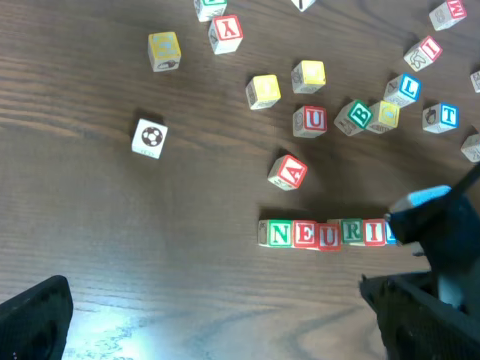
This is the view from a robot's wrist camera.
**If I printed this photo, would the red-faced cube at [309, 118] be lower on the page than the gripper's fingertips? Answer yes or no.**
No.

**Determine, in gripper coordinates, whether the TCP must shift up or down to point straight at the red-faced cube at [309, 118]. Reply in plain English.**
In the end effector's frame, the vertical direction toward the red-faced cube at [309, 118] is down.

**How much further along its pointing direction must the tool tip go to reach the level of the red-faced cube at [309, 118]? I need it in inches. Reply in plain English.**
Along where the gripper points, the separation between its tips and the red-faced cube at [309, 118] is 12.2 in.

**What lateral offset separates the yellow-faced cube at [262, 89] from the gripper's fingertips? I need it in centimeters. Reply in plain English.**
The off-center distance of the yellow-faced cube at [262, 89] from the gripper centerline is 4.8 cm to the right.

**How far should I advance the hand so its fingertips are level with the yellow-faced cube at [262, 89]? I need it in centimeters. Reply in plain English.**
The fingertips would draw level with the yellow-faced cube at [262, 89] after a forward move of 31.5 cm.

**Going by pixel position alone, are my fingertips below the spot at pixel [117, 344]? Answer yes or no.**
No.

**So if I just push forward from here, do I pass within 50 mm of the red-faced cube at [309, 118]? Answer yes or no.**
no

